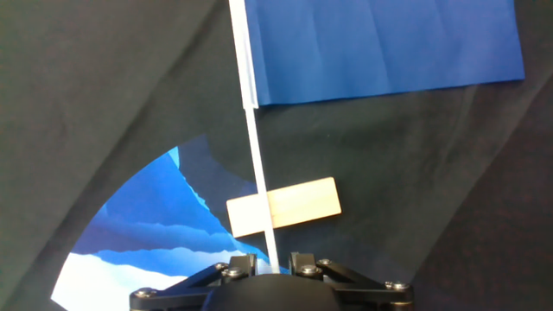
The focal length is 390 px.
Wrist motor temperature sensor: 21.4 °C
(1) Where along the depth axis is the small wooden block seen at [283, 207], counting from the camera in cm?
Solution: 26.2 cm.
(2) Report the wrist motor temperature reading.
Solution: 21.4 °C
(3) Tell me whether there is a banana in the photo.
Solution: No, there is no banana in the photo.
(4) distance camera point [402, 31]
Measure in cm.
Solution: 28.2 cm.
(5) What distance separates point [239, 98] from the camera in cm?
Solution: 27.6 cm.
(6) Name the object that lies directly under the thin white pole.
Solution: The light wooden block
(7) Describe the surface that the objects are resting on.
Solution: The objects are resting on a dark, blackish cloth-like surface.
